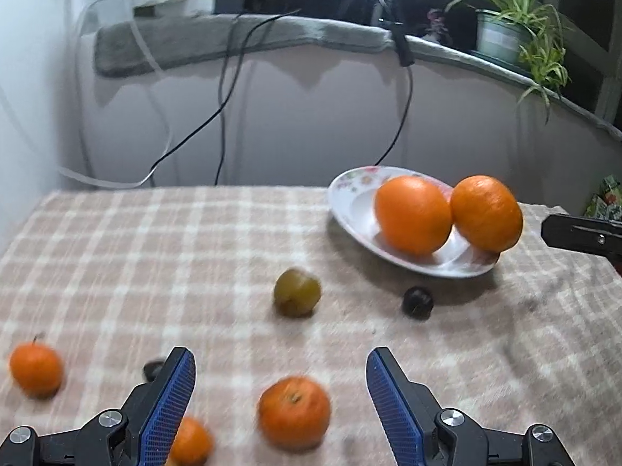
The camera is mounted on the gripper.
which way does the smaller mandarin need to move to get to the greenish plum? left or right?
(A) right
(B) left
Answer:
A
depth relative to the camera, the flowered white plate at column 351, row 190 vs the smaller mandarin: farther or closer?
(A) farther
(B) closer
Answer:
A
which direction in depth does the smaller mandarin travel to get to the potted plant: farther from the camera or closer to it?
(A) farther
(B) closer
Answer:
A
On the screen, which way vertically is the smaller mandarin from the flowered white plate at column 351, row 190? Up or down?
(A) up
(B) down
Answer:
B
